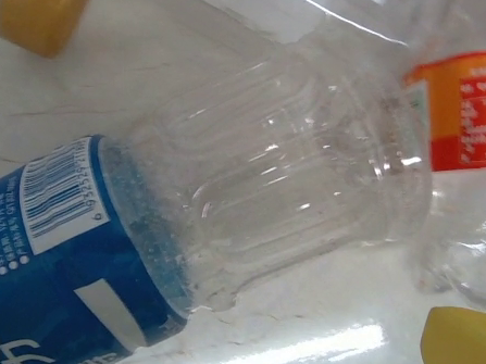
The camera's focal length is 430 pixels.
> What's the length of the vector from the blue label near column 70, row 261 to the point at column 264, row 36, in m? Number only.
0.12
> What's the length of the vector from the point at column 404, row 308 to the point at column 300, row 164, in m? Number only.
0.08
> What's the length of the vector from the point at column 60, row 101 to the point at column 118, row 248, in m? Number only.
0.08
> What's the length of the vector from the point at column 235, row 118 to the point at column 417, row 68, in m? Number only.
0.07
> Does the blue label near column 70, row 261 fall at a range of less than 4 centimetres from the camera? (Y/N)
N.
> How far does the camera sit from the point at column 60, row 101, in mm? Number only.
150
